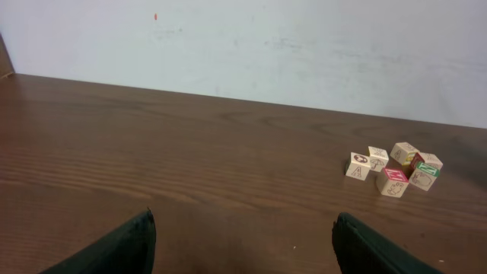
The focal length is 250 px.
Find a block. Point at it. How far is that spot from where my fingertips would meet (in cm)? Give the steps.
Where the fingertips would meet: at (242, 224), depth ≈ 9.5 cm
Block: at (391, 182), depth ≈ 35.7 cm
Forward = object depth - fingertip depth = 35.7 - 9.5 = 26.2 cm
Right of the fingertips ≈ 21.4 cm
Down from the fingertips ≈ 3.2 cm
Straight-line distance = √(forward² + right² + down²) = √(26.2² + 21.4² + 3.2²) = 34.0 cm
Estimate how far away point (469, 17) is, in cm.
51.0
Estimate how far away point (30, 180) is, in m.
0.317
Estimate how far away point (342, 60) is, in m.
0.563
